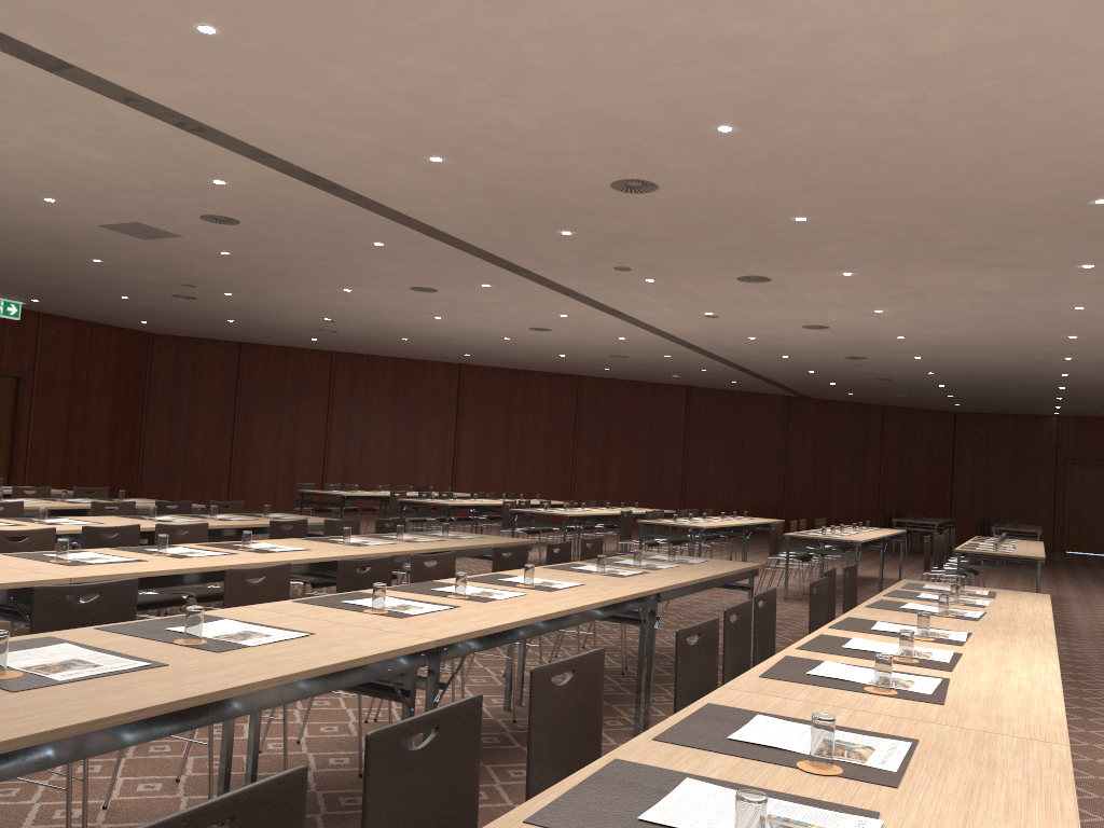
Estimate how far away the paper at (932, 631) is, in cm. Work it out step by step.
Edge pixels: (874, 625), (967, 637)
Real size ≈ 43.4 cm
Apparent size = sqrt((967 - 874)^2 + (637 - 625)^2) = 94 px
Focal length ≈ 960 px
Distance = focal length * real size / apparent size = 960 * 43.4 / 94 = 443.2 cm
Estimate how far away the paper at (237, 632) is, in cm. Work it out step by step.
Edge pixels: (166, 628), (308, 635)
Real size ≈ 49.4 cm
Apparent size = sqrt((308 - 166)^2 + (635 - 628)^2) = 142 px
Distance = focal length * real size / apparent size = 960 * 49.4 / 142 = 334.0 cm
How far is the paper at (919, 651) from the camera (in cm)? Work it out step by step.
Edge pixels: (848, 642), (951, 657)
Real size ≈ 42.2 cm
Apparent size = sqrt((951 - 848)^2 + (657 - 642)^2) = 104 px
Distance = focal length * real size / apparent size = 960 * 42.2 / 104 = 389.5 cm
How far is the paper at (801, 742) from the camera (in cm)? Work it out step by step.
Edge pixels: (740, 727), (904, 756)
Real size ≈ 41.9 cm
Apparent size = sqrt((904 - 740)^2 + (756 - 727)^2) = 167 px
Distance = focal length * real size / apparent size = 960 * 41.9 / 167 = 240.9 cm
